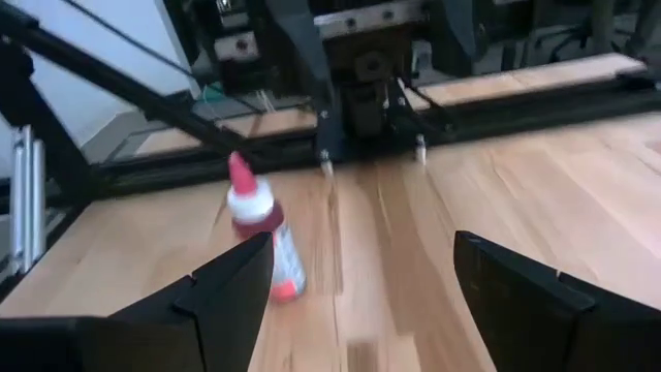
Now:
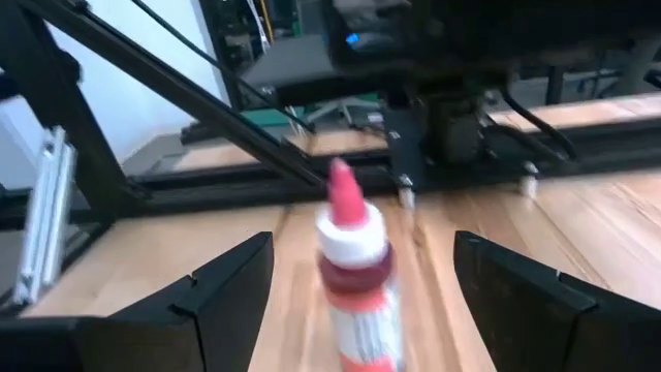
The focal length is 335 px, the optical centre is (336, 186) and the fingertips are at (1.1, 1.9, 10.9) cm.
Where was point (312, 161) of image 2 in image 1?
[250, 143]
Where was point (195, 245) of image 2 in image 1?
[157, 219]
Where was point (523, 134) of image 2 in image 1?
[414, 113]
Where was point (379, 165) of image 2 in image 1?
[306, 142]
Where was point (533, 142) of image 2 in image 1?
[419, 119]
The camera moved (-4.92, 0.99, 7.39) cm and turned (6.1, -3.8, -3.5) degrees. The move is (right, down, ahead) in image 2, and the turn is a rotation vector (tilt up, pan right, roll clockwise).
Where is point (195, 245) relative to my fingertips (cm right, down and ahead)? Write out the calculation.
In image 1: (157, 219)
Lens distortion: small, but the point shifts too little to triangulate reliably
Depth by eye ≈ 30.2 cm
Right of the camera = (x − centre x) × depth / focal length = (195 − 336) × 30.2 / 335 = -12.7 cm
Down from the camera = (y − centre y) × depth / focal length = (245 − 186) × 30.2 / 335 = 5.3 cm
From the fingertips = (right, down, depth) − fingertips = (-12.7, 5.3, 30.2) − (1.1, 1.9, 10.9) = (-13.8, 3.4, 19.3) cm
Between the fingers? no
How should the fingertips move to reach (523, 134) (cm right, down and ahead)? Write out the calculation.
In image 1: (414, 113)
Lens distortion: small
Without the rotation = (414, 113) rotated by (-6.1, 3.8, 3.5) degrees = (440, 154)
Parallax in x = 440 − 523 = -83 px
Pixels from centre = 440 − 336 = 104 px
Depth = (focal length × move right − pixels from centre × move ahead) / parallax = (335 × (-4.92) − 104 × 7.39) / (-83) = (-1648.2 − 768.56) / (-83) = -2416.76 / (-83) = 29.1 cm
Right of the camera = (x − centre x) × depth / focal length = (523 − 336) × 29.1 / 335 = 16.2 cm
Down from the camera = (y − centre y) × depth / focal length = (134 − 186) × 29.1 / 335 = -4.5 cm
From the fingertips = (right, down, depth) − fingertips = (16.2, -4.5, 29.1) − (1.1, 1.9, 10.9) = (15.1, -6.4, 18.2) cm
Between the fingers? no
